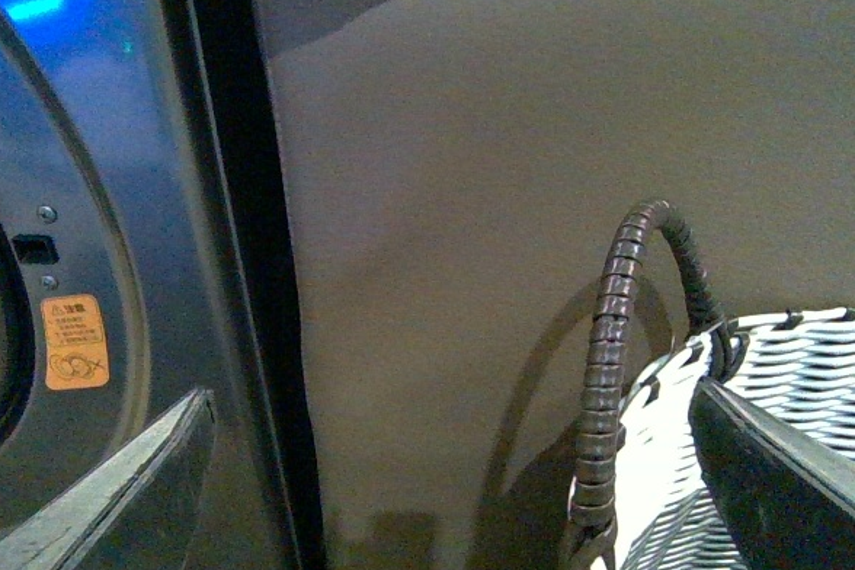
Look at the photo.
<question>From the wrist camera, does the white woven basket located at (783, 377) show up left or right of the gripper?</question>
<answer>right</answer>
<question>hand lined up w/ the dark wrapped handle located at (608, 349) to within 4 cm? Write 1 for yes and 0 for no.</question>
<answer>0</answer>
<question>Please report the left/right offset of the washing machine located at (86, 173) from the gripper. In centimeters, please. Just the number. Count left as positive.</question>
<answer>14.6</answer>
